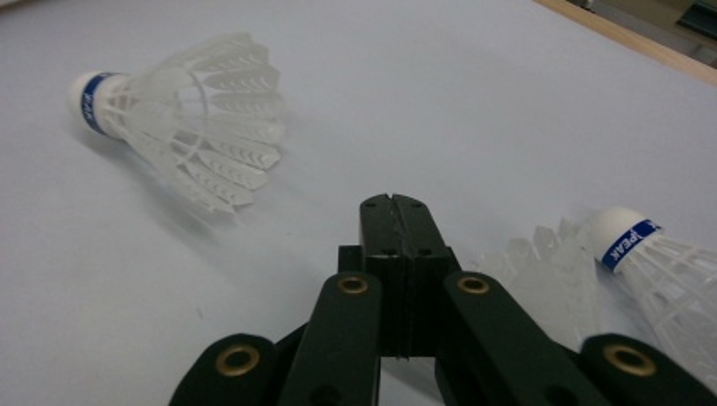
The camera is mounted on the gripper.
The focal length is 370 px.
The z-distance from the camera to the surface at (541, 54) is 26.4 cm.
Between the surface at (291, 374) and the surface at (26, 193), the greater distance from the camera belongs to the surface at (26, 193).
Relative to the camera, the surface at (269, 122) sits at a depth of 17.3 cm.
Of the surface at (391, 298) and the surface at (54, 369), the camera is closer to the surface at (391, 298).
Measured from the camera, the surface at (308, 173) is 16.6 cm away.
